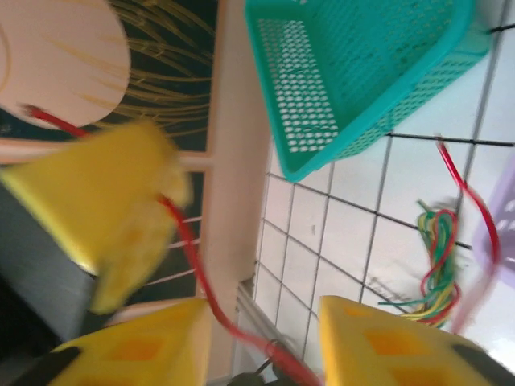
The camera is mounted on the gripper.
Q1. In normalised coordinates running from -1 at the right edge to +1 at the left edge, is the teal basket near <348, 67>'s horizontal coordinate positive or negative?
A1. negative

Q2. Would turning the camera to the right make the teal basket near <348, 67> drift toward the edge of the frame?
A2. no

